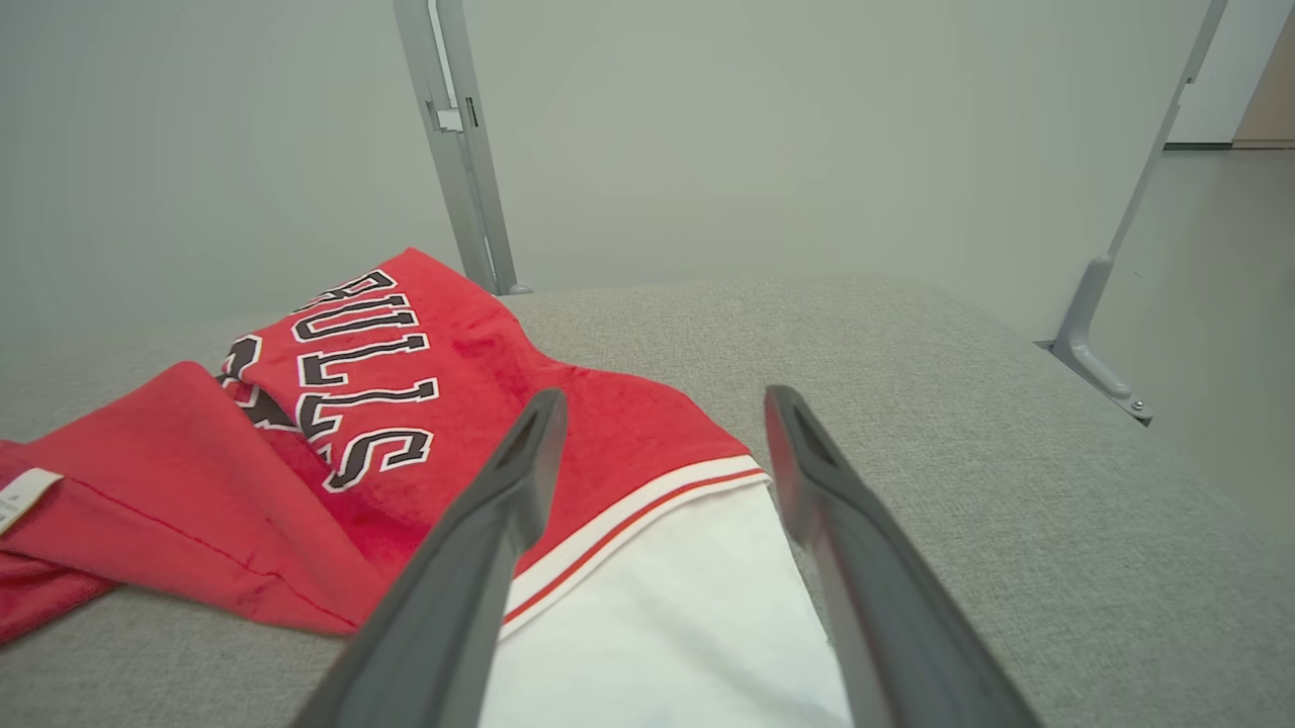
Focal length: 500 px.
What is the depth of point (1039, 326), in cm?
87.3
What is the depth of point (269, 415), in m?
0.24
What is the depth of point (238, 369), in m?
0.25
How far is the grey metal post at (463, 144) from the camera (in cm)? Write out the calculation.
Real span ≈ 7.7 cm
Opposite edges: (430, 151), (488, 139)
Span in the image = sqrt((488 - 430)^2 + (151 - 139)^2) = 59 px
Depth = focal length * real span / span in the image = 500 * 7.7 / 59 = 65.3 cm
